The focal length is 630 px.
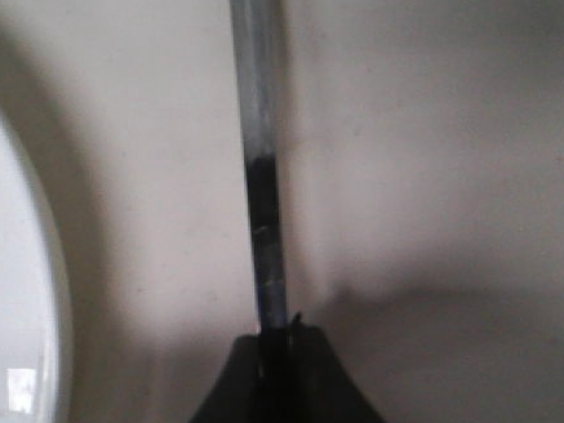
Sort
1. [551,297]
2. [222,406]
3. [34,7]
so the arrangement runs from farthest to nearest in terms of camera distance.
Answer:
[34,7] > [551,297] > [222,406]

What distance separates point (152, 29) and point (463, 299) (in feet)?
0.282

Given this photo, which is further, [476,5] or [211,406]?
[476,5]

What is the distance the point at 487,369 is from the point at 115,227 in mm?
81

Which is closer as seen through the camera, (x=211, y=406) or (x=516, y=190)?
(x=211, y=406)

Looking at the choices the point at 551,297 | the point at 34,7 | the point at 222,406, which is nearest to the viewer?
the point at 222,406

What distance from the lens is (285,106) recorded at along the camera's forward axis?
13.2cm

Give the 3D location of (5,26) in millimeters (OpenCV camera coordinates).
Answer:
(-63, -42, 144)

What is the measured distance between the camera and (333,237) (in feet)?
0.425

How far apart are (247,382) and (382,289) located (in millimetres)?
43

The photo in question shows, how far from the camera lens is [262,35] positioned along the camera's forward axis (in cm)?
13.3

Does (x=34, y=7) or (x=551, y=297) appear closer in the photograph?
(x=551, y=297)

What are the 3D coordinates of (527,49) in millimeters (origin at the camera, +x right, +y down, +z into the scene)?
(47, -31, 124)

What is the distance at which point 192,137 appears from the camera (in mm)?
135

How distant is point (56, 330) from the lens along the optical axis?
12.8 cm

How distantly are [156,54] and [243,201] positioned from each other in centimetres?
3.7

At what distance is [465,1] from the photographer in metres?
0.126

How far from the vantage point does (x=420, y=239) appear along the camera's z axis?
0.127 m

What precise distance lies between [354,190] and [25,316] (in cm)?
7.4

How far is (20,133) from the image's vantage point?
0.143 meters

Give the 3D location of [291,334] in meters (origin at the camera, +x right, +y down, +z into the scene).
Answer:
(0.002, 0.024, 0.126)

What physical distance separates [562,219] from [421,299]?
30mm

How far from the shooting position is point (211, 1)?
13.5 centimetres
